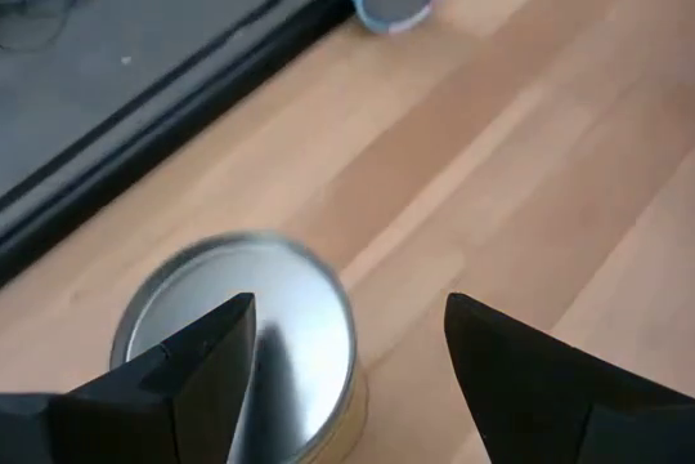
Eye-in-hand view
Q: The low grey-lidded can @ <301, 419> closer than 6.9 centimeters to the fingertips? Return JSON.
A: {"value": true}
